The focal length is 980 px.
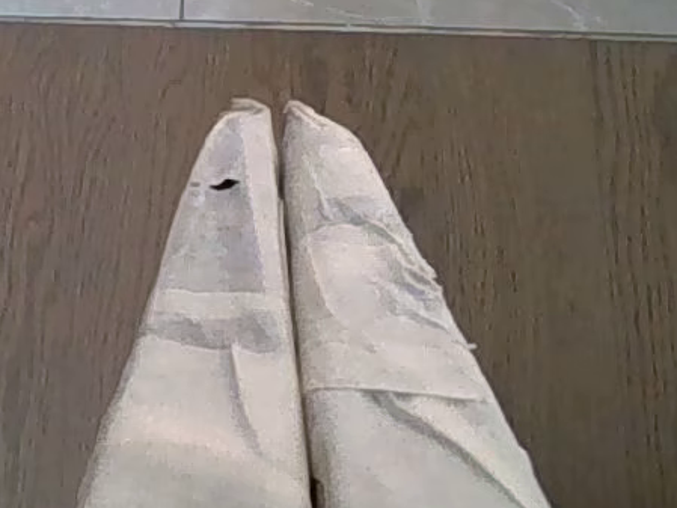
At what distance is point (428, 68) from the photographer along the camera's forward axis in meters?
0.783

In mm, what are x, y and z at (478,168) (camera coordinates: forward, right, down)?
(766, 102, -66)

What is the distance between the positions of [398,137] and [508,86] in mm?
99

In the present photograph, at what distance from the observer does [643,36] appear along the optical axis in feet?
2.674

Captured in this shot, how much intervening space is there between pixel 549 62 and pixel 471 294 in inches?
7.98

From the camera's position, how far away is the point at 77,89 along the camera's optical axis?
0.737 m

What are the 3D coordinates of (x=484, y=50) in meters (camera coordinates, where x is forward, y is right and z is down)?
(0.794, 0.112, -0.162)

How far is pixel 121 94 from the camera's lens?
742 millimetres

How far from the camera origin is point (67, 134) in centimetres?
72.5

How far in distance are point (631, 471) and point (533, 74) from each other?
30.2 cm

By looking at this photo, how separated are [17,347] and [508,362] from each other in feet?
1.146

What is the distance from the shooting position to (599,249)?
0.761 meters

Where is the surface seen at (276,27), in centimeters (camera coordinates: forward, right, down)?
(77.6, -5.2, -18.1)

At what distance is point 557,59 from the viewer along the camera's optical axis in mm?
799

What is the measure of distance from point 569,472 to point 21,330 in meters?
0.393

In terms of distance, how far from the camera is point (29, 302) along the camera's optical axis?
68.4cm

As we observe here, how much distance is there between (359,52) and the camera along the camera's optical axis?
779mm
